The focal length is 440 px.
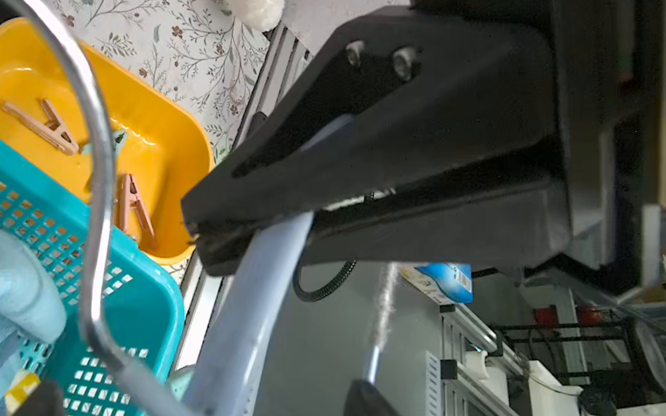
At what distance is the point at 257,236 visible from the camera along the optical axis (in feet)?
0.325

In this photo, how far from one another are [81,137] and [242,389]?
0.407m

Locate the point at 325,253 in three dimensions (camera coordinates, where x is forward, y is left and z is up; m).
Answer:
(0.104, 0.003, -0.009)

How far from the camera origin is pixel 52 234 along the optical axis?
0.290 m

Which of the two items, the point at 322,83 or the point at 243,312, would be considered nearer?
the point at 243,312

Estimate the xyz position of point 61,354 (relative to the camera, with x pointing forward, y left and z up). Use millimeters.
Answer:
(344, 225, -117)

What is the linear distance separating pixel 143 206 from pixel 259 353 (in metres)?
0.394

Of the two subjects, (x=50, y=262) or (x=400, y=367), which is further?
(x=400, y=367)

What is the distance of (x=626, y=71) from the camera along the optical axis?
9.0 centimetres

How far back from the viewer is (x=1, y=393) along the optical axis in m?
0.259

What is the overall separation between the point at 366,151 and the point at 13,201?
284 millimetres

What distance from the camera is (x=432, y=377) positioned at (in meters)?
0.802

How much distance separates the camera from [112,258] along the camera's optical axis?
1.017ft

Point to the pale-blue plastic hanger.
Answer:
[248, 302]

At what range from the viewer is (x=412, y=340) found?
784 millimetres

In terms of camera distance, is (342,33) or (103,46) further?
(103,46)

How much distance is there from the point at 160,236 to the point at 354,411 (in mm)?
390

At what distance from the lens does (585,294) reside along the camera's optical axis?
0.119 m
